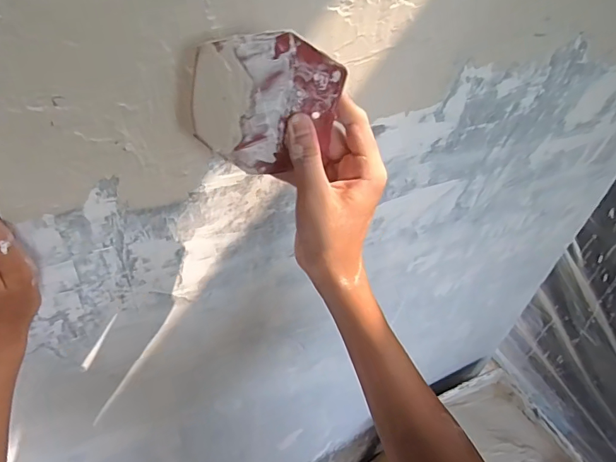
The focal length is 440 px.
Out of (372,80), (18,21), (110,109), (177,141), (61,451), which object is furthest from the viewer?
(61,451)

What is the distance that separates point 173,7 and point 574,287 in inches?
47.48

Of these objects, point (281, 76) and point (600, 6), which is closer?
point (281, 76)

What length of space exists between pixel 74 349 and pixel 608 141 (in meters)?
0.767

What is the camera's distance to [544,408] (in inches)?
57.56

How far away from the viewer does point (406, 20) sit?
14.27 inches

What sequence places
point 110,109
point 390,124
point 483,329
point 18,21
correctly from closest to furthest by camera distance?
point 18,21 → point 110,109 → point 390,124 → point 483,329

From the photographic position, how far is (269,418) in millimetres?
760

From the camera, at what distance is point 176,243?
0.399m

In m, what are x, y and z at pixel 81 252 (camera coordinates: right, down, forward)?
(-0.184, 0.018, 0.357)

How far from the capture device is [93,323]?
41.1 centimetres

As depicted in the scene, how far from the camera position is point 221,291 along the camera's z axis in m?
0.471

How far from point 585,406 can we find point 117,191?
1.441 meters

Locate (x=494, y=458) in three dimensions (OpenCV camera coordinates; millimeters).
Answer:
(400, 487, 940)

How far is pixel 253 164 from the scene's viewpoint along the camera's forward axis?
0.323 metres

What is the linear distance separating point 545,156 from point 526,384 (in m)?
1.149

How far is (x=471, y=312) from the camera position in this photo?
2.870 ft

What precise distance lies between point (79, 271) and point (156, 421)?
313 millimetres

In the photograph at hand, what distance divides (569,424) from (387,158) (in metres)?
1.362

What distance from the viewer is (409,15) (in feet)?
1.184

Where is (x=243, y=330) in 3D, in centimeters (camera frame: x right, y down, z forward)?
(-7.9, 12.1, 53.6)

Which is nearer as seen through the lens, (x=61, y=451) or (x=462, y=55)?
(x=462, y=55)

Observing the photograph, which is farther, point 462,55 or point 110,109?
point 462,55
